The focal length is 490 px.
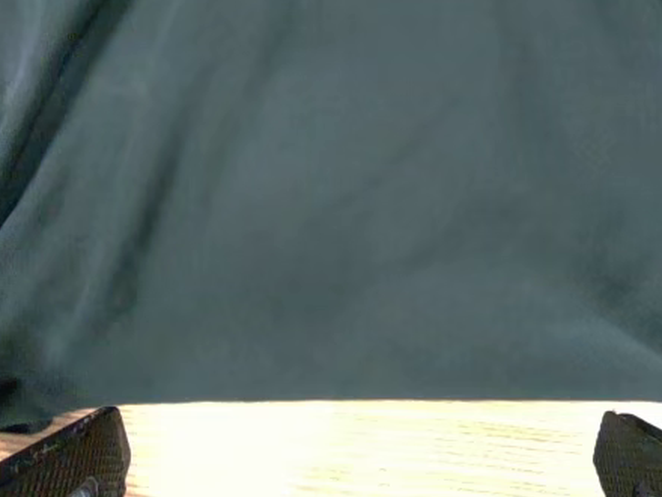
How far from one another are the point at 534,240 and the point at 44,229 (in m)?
0.291

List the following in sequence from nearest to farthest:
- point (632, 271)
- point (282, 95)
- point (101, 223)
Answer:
point (632, 271) → point (282, 95) → point (101, 223)

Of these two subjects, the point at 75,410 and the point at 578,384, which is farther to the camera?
the point at 75,410

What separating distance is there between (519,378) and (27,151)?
12.18 inches

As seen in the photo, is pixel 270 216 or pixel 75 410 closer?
pixel 270 216

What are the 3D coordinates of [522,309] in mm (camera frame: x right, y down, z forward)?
(90, 28, 220)

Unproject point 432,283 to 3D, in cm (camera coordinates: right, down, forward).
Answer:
(5.0, 1.7, 23.4)

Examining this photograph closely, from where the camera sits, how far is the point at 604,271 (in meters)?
0.203

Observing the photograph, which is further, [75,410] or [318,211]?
[75,410]

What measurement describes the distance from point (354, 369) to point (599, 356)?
0.399 ft

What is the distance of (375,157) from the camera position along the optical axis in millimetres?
230

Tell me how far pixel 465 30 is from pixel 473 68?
16 mm

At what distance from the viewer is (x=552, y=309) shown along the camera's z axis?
0.215 m

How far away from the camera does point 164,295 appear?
11.72 inches

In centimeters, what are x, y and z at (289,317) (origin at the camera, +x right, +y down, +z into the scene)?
(-2.2, 3.7, 26.9)

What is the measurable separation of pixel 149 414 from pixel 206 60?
0.225 m

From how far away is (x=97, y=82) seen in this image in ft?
0.916

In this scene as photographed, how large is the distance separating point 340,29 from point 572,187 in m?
0.125

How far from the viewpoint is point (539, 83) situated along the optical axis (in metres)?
0.197

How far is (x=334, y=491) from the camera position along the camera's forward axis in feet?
0.946

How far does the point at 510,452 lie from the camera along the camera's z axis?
0.240 m

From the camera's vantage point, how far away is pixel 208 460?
1.049 feet

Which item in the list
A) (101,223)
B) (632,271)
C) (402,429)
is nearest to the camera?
(632,271)
